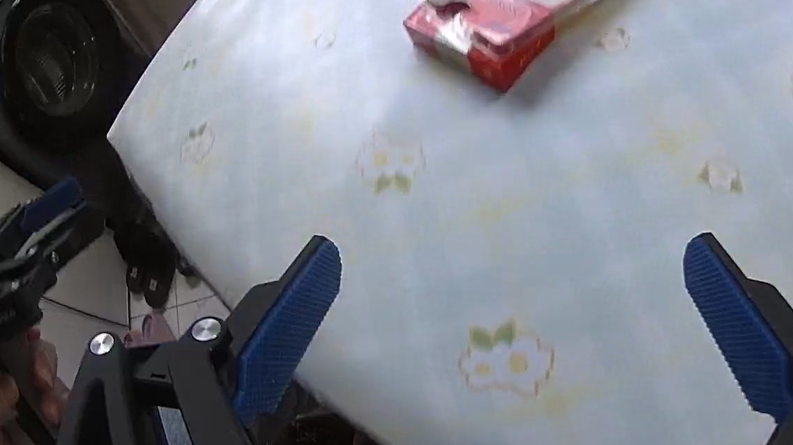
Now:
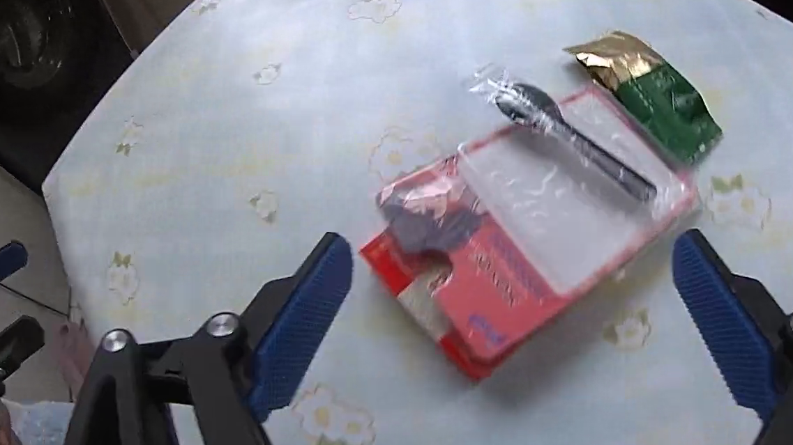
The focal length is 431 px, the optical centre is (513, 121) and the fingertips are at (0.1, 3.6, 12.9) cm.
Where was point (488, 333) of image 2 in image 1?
[500, 28]
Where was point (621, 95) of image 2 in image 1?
out of view
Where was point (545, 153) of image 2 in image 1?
out of view
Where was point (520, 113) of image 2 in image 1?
out of view
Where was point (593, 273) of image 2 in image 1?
out of view
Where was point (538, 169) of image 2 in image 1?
out of view
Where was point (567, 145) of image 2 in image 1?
out of view
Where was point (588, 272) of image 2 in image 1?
out of view
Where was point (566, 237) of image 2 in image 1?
out of view
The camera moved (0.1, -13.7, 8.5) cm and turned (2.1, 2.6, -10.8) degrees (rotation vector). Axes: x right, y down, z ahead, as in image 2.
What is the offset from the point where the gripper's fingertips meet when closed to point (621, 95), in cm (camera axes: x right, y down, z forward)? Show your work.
In image 1: out of view, so can't triangulate
Depth ~ 26.0 cm
Right of the camera = (x - centre x) * depth / focal length = (621 - 513) * 26.0 / 431 = 6.5 cm
Down from the camera = (y - centre y) * depth / focal length = (95 - 121) * 26.0 / 431 = -1.6 cm
From the fingertips = (right, down, depth) - fingertips = (6.5, -1.6, 26.0) - (0.1, 3.6, 12.9) = (6.4, -5.2, 13.1) cm
Is that point where the fingertips would close? no
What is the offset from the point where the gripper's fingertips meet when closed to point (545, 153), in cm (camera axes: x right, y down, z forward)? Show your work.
In image 1: out of view, so can't triangulate
Depth ~ 22.6 cm
Right of the camera = (x - centre x) * depth / focal length = (545 - 513) * 22.6 / 431 = 1.7 cm
Down from the camera = (y - centre y) * depth / focal length = (153 - 121) * 22.6 / 431 = 1.7 cm
From the fingertips = (right, down, depth) - fingertips = (1.7, 1.7, 22.6) - (0.1, 3.6, 12.9) = (1.6, -1.9, 9.7) cm
Is that point where the fingertips would close? no
